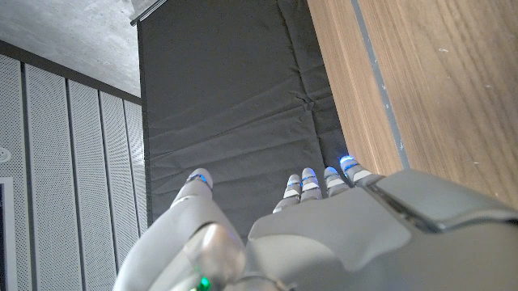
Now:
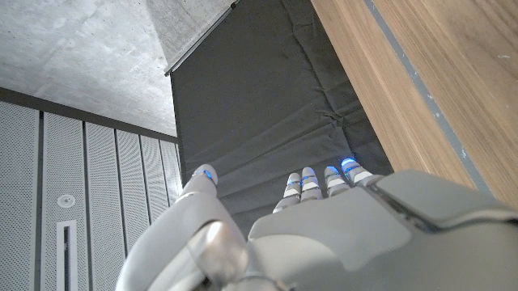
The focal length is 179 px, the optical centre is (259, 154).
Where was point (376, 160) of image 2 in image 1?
[337, 147]
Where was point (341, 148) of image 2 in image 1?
[308, 132]
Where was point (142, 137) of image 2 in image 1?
[102, 94]
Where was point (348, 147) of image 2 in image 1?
[314, 132]
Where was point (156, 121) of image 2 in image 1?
[120, 78]
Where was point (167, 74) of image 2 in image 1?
[134, 23]
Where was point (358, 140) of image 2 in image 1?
[324, 126]
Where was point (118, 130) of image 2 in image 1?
[71, 81]
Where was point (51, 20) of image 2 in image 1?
out of view
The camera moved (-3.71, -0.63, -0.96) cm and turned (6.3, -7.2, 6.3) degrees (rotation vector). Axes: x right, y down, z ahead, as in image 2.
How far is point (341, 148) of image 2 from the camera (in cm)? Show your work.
Match in image 1: (308, 132)
Lens distortion: small
Corrected for the turn = (308, 132) rotated by (-6.3, 7.2, -6.3) degrees = (331, 145)
Disparity in x = 331 - 341 = -10 px
Pixels from centre = 331 - 259 = 72 px
Depth = (focal length * move right - pixels from centre * move ahead) / disparity = (179 * (-3.71) - 72 * (-0.96)) / (-10) = (-664.09 - (-69.12)) / (-10) = -594.97 / (-10) = 59.5 cm
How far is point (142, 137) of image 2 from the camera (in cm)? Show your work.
Match in image 1: (102, 94)
Lens distortion: small
Corrected for the turn = (102, 94) rotated by (-6.3, 7.2, -6.3) degrees = (137, 134)
Disparity in x = 137 - 142 = -5 px, too small to triangulate
Depth ≈ 164.2 cm
